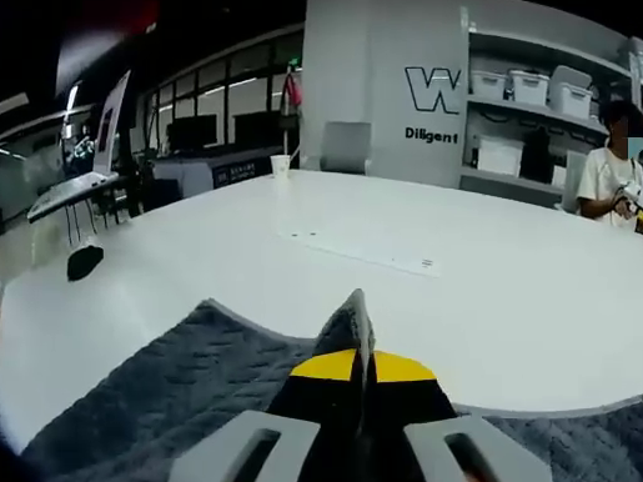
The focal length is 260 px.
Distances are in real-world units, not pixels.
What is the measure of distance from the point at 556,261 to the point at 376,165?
240.3 cm

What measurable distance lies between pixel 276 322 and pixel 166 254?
0.873 feet

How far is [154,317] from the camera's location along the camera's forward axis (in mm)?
252

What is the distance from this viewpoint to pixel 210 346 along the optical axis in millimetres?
211

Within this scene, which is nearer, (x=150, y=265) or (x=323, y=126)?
(x=150, y=265)

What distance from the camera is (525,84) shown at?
1.159 metres

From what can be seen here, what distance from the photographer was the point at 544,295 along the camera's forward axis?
0.257m

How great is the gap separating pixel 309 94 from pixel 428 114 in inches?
48.29

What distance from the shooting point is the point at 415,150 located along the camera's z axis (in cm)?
234.2

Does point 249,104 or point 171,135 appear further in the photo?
point 249,104

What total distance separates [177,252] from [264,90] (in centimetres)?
389.7

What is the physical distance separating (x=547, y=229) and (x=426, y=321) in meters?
0.516

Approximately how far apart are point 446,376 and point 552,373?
0.369 feet

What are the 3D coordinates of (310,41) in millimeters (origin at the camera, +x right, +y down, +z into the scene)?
(-194, -2070, 2185)

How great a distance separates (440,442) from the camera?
46 millimetres

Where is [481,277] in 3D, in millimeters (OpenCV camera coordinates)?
(220, 54, 317)

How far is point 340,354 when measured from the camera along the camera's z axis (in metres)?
0.100

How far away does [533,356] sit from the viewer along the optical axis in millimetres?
176

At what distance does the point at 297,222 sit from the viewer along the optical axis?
52.1 centimetres

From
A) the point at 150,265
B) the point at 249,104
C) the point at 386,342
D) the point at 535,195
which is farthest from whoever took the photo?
the point at 249,104

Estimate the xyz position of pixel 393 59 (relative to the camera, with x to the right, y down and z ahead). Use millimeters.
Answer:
(653, -1782, 2061)

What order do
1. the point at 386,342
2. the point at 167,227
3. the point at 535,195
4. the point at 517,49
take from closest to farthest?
the point at 386,342, the point at 167,227, the point at 517,49, the point at 535,195

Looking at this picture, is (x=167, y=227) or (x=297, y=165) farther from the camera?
(x=297, y=165)
